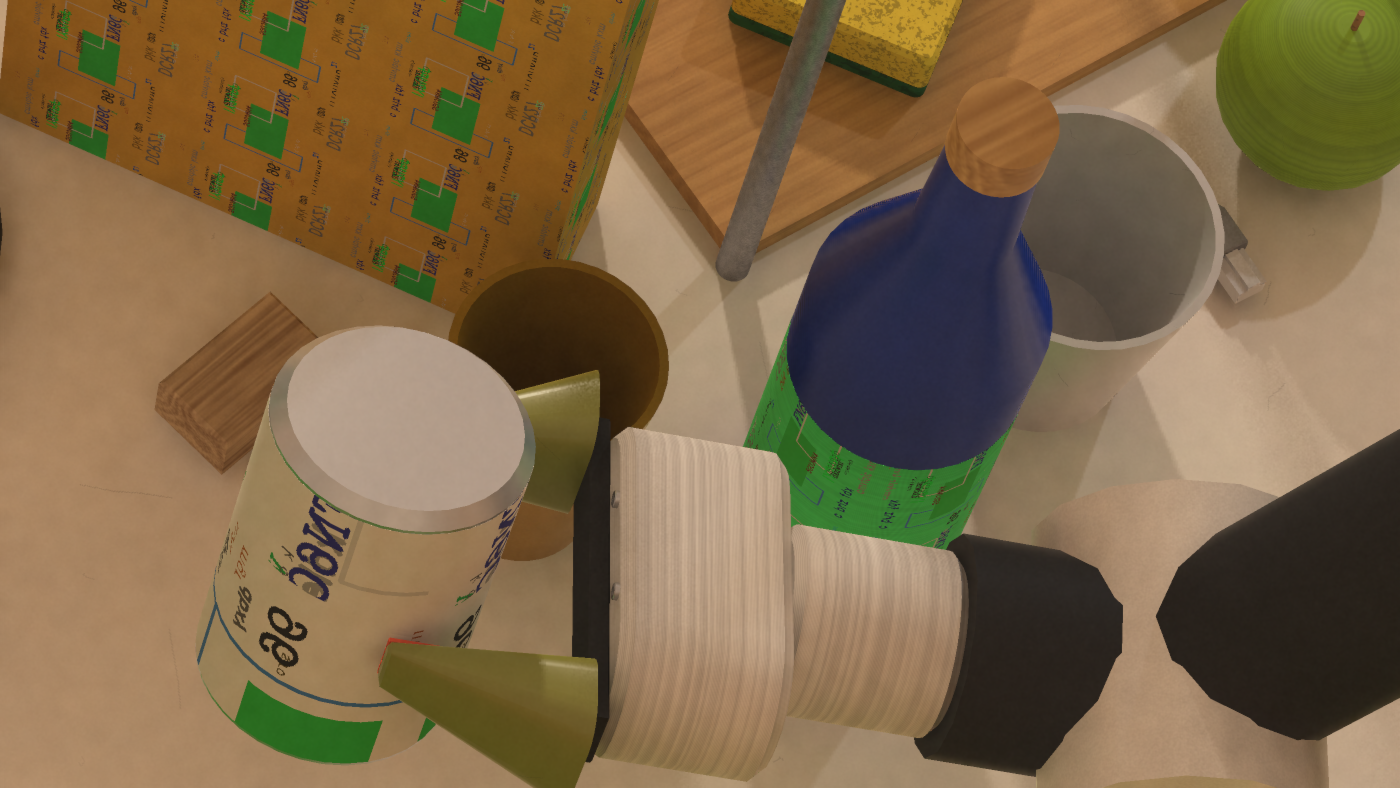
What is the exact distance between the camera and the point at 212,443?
1827 millimetres

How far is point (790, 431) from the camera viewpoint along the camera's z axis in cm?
173.3

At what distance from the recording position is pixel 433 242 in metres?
1.844

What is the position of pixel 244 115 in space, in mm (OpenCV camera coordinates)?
(-148, -91, 1822)

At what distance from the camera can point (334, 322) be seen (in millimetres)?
1871

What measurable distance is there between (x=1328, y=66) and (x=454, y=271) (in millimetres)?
306

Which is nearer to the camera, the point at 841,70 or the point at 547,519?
the point at 547,519

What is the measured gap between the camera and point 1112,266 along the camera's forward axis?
6.239 feet

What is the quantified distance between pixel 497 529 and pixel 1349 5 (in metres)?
0.512

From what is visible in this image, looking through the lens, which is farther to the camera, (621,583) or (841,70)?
(841,70)

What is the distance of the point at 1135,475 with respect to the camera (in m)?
1.894

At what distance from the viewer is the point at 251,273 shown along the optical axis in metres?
1.874

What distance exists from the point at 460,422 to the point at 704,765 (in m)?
0.118

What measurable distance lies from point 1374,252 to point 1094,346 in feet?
0.582

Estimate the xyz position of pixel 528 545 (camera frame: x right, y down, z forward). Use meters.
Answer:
(-0.056, 0.050, 1.828)

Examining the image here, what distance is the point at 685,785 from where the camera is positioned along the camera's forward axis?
1817 millimetres
